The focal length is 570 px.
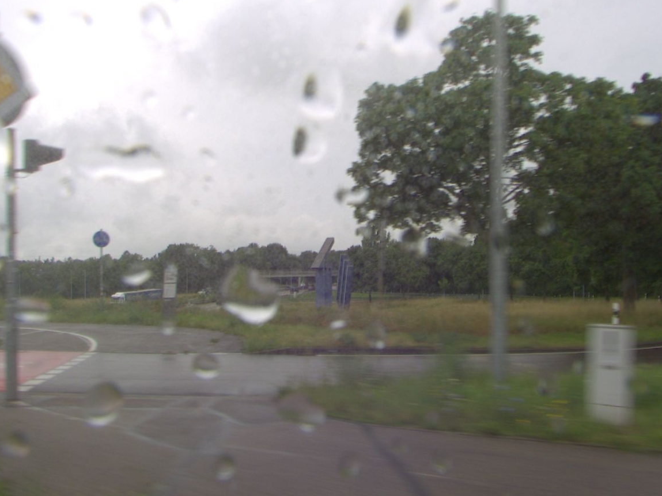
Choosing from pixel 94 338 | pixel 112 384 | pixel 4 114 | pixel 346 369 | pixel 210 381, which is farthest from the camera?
pixel 94 338

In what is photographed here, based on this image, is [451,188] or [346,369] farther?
[451,188]

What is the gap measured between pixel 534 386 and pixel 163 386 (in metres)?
5.59

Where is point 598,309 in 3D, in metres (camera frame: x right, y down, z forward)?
(12.27, 2.74, 26.19)

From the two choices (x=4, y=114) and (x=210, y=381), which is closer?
(x=4, y=114)

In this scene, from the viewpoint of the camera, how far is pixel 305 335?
16.6 metres

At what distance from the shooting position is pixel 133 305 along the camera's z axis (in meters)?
21.7

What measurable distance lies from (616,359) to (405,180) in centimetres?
1491

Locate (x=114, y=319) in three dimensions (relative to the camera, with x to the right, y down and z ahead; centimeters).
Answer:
(-788, 249, 2027)

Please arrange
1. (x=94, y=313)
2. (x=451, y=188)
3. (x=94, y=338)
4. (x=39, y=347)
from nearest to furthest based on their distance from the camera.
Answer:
(x=39, y=347) < (x=94, y=338) < (x=94, y=313) < (x=451, y=188)

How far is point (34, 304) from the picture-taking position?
79.2 feet

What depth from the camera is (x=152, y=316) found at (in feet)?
68.5

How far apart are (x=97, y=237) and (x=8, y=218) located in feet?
46.1

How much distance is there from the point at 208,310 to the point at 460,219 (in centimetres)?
1066

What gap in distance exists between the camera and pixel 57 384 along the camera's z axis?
8.98 meters

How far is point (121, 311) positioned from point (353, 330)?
9.52 meters

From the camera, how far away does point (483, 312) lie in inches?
781

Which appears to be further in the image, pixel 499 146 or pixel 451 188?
pixel 451 188

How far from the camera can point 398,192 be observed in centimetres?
2013

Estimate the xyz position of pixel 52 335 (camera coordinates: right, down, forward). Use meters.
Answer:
(-8.32, 2.52, 16.61)

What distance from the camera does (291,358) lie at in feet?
42.9

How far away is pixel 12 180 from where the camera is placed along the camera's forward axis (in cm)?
756

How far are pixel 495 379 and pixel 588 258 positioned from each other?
1211 inches
